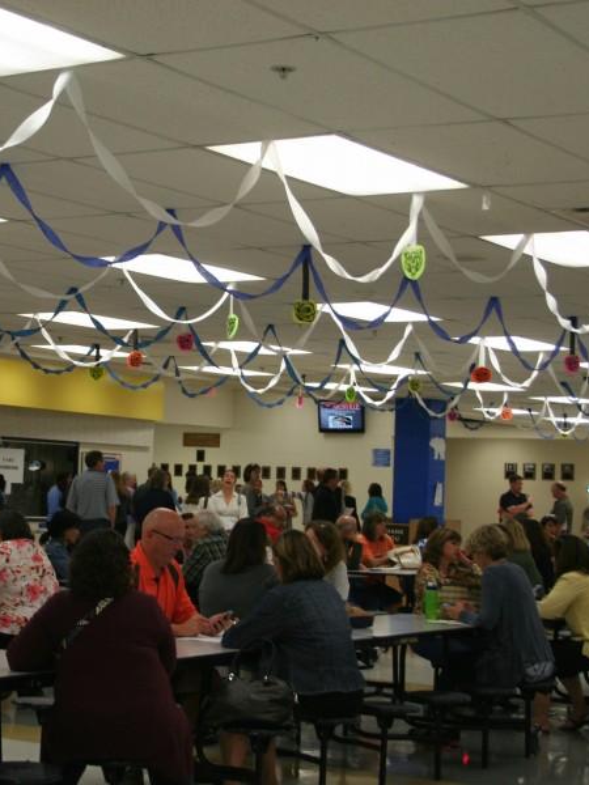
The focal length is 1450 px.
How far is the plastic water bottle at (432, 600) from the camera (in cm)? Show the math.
Endpoints: (430, 579), (432, 620)
Actual size ≈ 23.2 cm
Size in pixels = √((432 - 430)² + (620 - 579)²) = 41 px
Depth = focal length · actual size / size in pixels = 1450 · 23.2 / 41 = 820.5 cm
